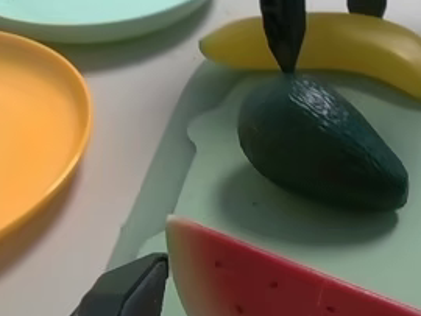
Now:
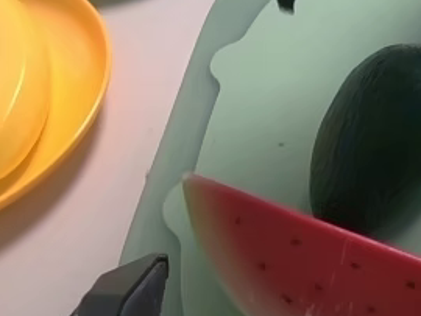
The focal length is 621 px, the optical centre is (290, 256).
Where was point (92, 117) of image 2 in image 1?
[72, 169]
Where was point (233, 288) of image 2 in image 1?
out of view
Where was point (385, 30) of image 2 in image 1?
hidden
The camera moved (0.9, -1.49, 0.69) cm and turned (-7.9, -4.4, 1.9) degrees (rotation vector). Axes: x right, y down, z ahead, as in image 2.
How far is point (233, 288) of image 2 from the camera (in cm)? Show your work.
Same point in image 1: out of view, so can't triangulate
Estimated depth ≈ 22.5 cm
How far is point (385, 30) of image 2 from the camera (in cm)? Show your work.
Same point in image 1: hidden, so can't triangulate
Estimated depth ≈ 35.2 cm
